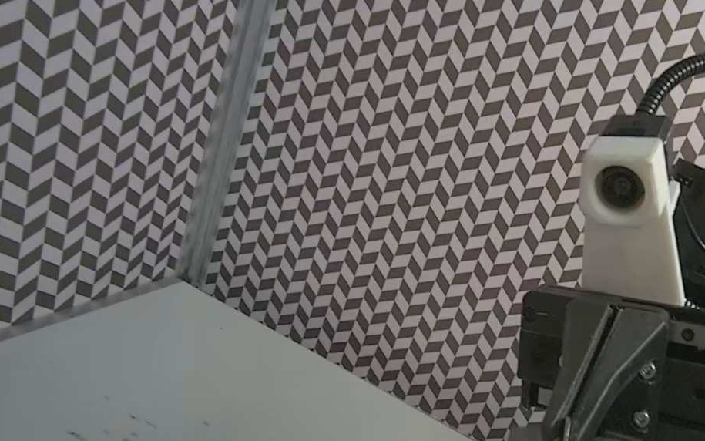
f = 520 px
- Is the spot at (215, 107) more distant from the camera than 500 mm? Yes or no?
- Yes.
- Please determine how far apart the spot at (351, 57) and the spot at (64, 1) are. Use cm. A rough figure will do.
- approx 32 cm
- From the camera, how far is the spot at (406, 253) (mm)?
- About 820 mm.
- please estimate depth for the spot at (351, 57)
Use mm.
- 806 mm.
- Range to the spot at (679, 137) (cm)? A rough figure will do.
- Depth: 62 cm.
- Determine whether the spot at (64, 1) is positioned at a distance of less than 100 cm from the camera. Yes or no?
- Yes.
